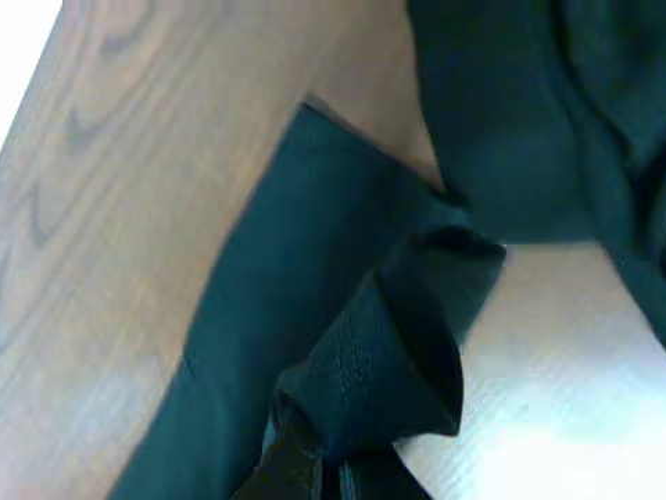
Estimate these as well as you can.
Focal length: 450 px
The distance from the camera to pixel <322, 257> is 26.5 cm.
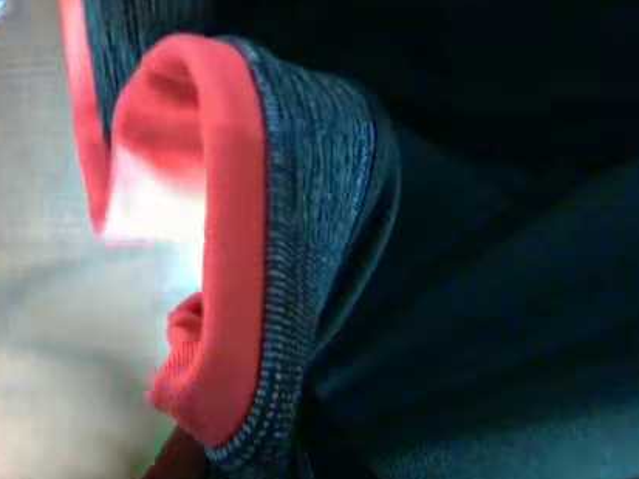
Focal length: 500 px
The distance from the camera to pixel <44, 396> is 22.2 cm.
